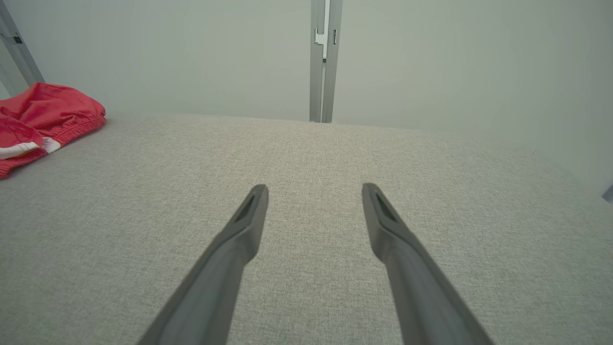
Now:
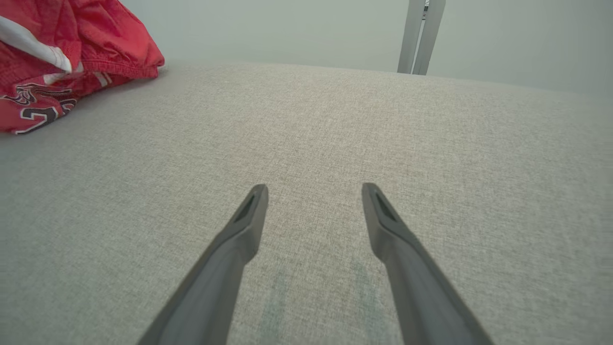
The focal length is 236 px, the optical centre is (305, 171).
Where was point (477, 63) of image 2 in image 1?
[366, 113]
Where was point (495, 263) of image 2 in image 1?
[330, 245]
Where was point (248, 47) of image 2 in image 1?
[178, 98]
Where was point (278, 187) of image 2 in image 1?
[190, 213]
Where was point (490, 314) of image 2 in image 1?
[322, 275]
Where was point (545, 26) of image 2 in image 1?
[407, 86]
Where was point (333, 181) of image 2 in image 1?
[232, 205]
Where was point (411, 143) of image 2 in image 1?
[292, 175]
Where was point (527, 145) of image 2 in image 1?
[368, 172]
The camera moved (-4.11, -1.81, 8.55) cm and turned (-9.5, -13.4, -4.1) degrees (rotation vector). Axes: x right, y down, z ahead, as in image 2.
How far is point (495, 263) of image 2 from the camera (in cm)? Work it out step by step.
Match in image 1: (330, 245)
Lens distortion: small
With the camera's turn undone = (330, 245) rotated by (9.5, 13.4, 4.1) degrees = (382, 210)
Shift in x = 382 - 495 = -113 px
Pixels from centre = 382 - 305 = 77 px
Depth = (focal length * move right - pixels from centre * move ahead) / shift = (236 * (-4.11) - 77 * 8.55) / (-113) = (-969.96 - 658.35) / (-113) = -1628.31 / (-113) = 14.4 cm
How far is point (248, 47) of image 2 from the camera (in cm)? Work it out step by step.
Match in image 1: (178, 98)
Lens distortion: small
With the camera's turn undone = (178, 98) rotated by (9.5, 13.4, 4.1) degrees = (243, 54)
Shift in y = 54 - 47 = 7 px, too small to triangulate
Depth: about 73.2 cm
